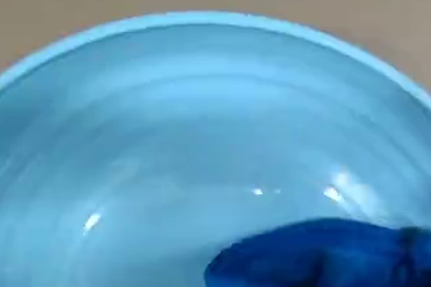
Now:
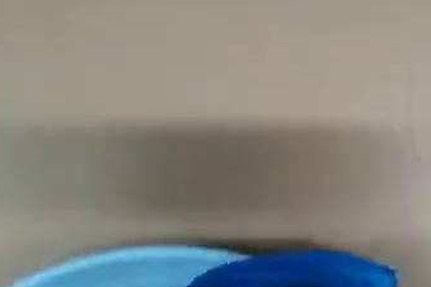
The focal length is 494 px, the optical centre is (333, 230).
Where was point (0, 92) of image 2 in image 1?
out of view
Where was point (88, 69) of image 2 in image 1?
out of view
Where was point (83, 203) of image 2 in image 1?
[63, 7]
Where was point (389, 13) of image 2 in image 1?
out of view
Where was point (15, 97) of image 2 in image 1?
out of view
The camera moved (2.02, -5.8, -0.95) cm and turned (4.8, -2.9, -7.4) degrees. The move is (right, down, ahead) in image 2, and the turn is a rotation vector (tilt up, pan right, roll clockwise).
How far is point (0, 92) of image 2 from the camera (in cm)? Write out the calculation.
Same point in image 1: out of view, so can't triangulate
Depth ≈ 17.0 cm
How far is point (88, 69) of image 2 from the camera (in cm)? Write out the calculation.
Same point in image 1: out of view, so can't triangulate
Depth ≈ 16.9 cm
